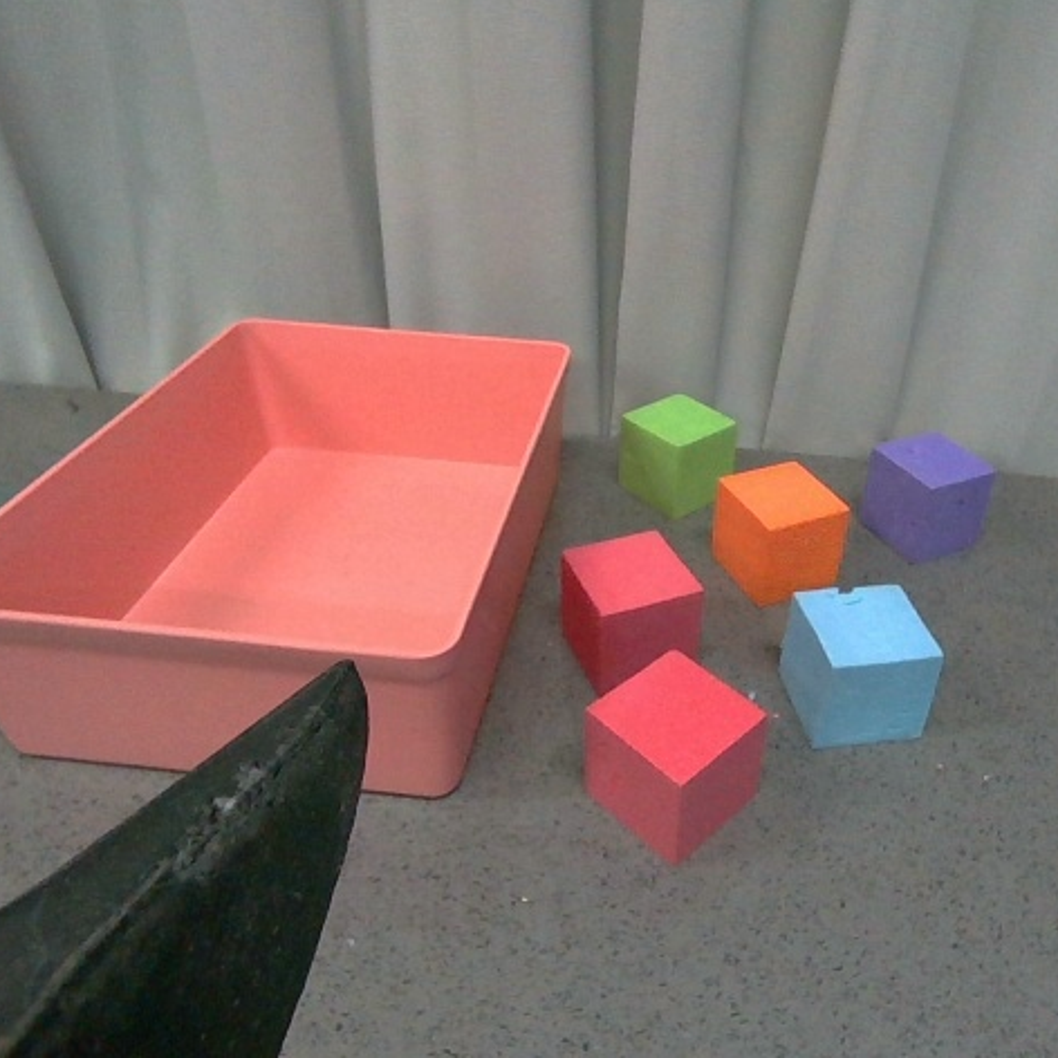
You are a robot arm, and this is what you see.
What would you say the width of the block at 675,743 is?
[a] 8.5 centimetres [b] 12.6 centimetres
a
